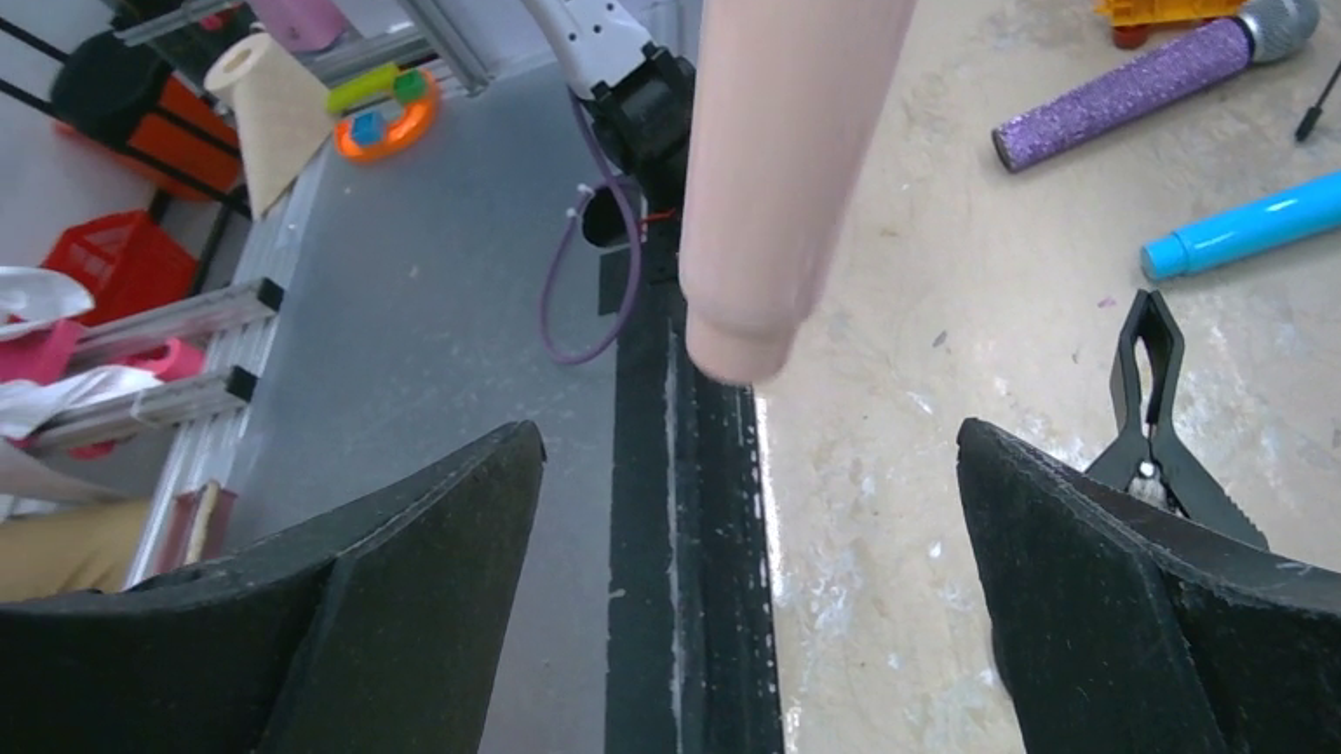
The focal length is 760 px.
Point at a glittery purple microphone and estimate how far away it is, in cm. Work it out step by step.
Location: (1258, 35)
Edges: (1002, 159), (1315, 3)
Span in the image = sqrt((1315 - 1002)^2 + (159 - 3)^2) = 350 px
True span ≈ 23.8 cm
Depth = focal length * true span / span in the image = 760 * 23.8 / 350 = 51.7 cm
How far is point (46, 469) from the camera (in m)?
0.763
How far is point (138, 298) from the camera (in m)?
2.242
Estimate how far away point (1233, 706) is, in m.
0.068
